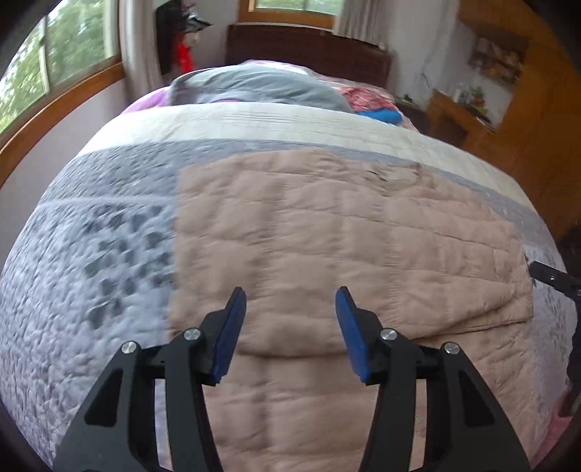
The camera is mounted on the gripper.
closer: the surface at (284,184) or the quilted beige coat at (326,236): the quilted beige coat at (326,236)
nearer the camera, the surface at (431,140) or the surface at (472,317): the surface at (472,317)
farther of the surface at (425,308) and the surface at (334,51): the surface at (334,51)
the surface at (149,98) depth from viewpoint: 26 inches
the surface at (469,207) range from camera: 12 inches
distance from the surface at (469,207) to the quilted beige coat at (326,236): 11 inches
